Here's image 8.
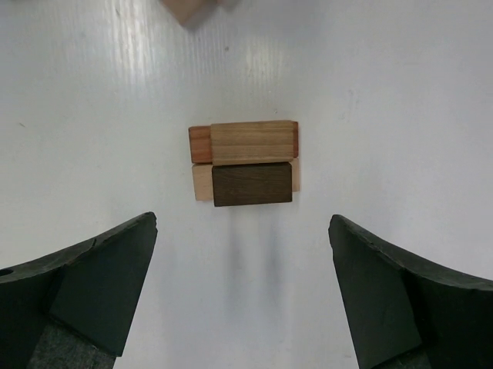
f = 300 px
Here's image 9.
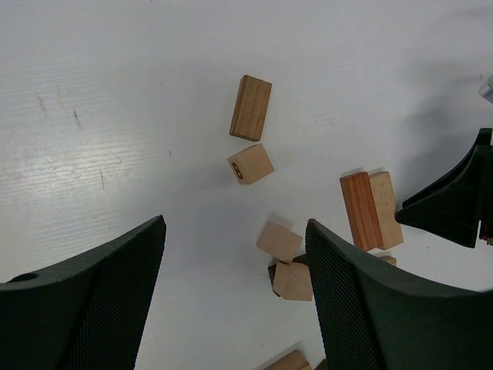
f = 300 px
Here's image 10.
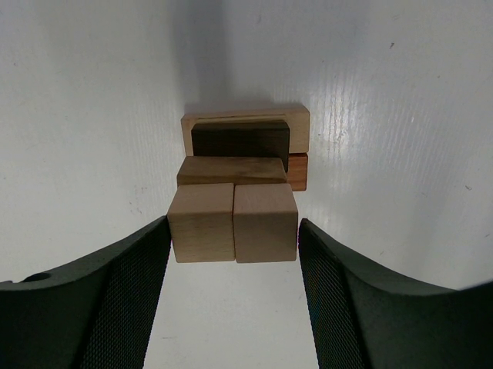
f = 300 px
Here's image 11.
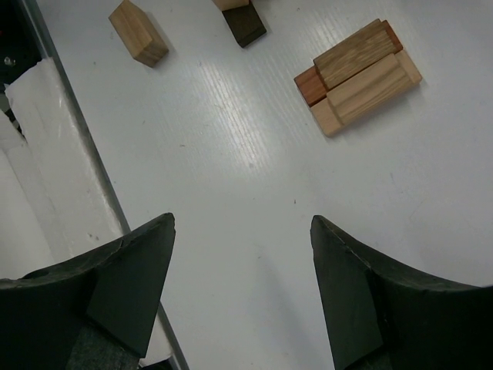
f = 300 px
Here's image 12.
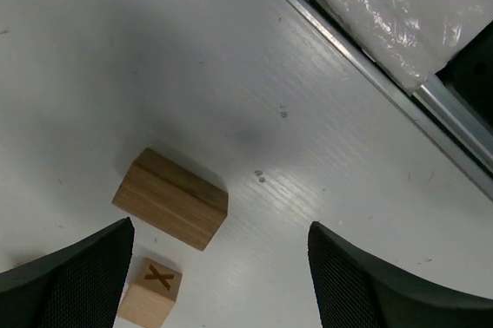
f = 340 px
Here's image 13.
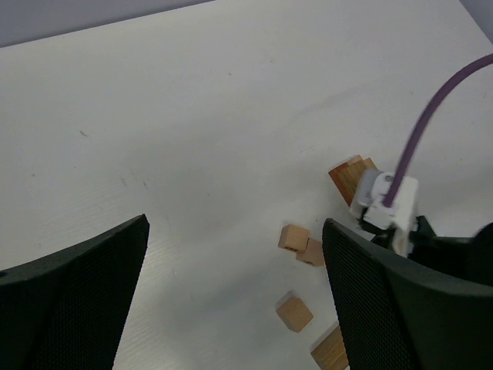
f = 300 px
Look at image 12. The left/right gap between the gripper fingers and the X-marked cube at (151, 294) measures 45 millimetres left.
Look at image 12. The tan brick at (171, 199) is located 49 millimetres from the end effector's fingertips.
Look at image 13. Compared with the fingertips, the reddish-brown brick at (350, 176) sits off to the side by 155 millimetres right.
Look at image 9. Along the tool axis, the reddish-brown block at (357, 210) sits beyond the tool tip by 115 millimetres.
